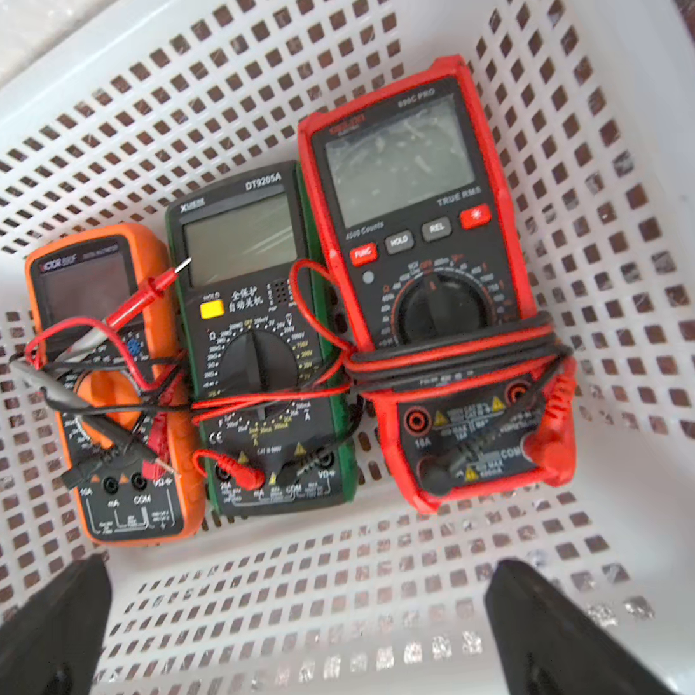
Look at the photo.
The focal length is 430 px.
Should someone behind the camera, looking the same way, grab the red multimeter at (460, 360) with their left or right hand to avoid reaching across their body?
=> Right.
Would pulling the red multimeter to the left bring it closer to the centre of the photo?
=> Yes.
